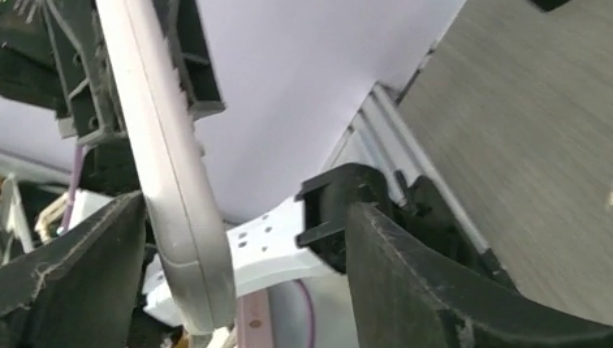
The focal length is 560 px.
[request] distance from camera to the spot at (604, 5)?
[reply] Approx. 47.2 cm.
[request] how much farther is the spot at (566, 258) compared to the spot at (94, 292)
[reply] Approx. 33.2 cm.
[request] I'd like the distance from the camera to the spot at (128, 80).
[reply] Approx. 15.0 cm.
[request] Calculate the distance from the spot at (128, 235) to the spot at (424, 194).
[reply] Approx. 49.5 cm.
[request] Need depth of the spot at (424, 194) from the camera.
[reply] Approx. 59.4 cm.
[request] Which lies at a shorter distance from the camera: the spot at (128, 235) or the spot at (540, 241)?
[reply] The spot at (128, 235).
[request] Measure how far the spot at (604, 5) and the spot at (566, 258) are from each other.
[reply] Approx. 20.9 cm.
[request] Work out how far the spot at (128, 80) is from the spot at (540, 241).
[reply] Approx. 39.1 cm.
